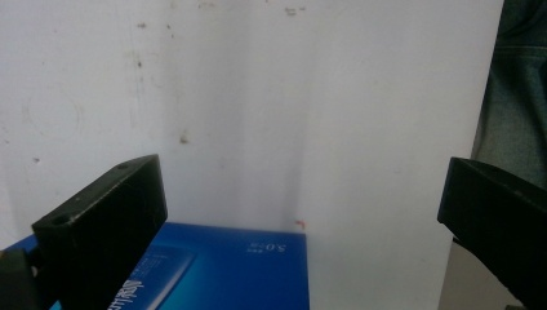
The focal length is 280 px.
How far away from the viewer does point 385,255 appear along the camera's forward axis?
275mm

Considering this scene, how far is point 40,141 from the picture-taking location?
271 millimetres

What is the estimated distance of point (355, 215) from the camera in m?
0.27

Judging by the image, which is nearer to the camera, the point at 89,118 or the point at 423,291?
the point at 89,118

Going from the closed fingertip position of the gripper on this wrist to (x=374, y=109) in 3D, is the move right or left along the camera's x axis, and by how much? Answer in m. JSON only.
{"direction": "right", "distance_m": 0.077}

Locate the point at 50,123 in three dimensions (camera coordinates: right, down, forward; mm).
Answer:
(-213, -30, 265)

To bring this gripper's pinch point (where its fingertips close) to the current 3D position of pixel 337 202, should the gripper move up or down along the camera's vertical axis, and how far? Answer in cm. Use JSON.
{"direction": "down", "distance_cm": 3.7}

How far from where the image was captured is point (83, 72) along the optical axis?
250 mm

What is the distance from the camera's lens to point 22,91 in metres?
0.26

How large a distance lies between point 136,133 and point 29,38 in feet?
0.40

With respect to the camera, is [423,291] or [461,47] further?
[423,291]

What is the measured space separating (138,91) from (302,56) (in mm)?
149

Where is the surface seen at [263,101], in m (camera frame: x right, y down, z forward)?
(-0.009, -0.047, 0.245)

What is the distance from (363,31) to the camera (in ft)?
0.74

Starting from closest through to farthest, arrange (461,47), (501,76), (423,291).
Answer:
(461,47) → (423,291) → (501,76)

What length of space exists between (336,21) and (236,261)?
0.21 metres

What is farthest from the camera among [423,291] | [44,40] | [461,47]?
[423,291]

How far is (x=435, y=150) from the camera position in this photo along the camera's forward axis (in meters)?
0.24

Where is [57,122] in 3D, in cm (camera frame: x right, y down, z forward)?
(-20.6, -3.2, 26.4)

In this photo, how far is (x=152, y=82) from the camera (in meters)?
0.25

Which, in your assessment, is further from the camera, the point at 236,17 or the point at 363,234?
the point at 363,234

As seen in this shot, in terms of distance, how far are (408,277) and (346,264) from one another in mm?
63

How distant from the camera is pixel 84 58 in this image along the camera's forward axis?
0.25 m

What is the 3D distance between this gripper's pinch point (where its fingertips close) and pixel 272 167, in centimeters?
14.7

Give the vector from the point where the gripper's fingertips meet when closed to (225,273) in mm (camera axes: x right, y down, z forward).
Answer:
(-47, 82, 99)

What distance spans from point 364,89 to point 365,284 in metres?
0.19
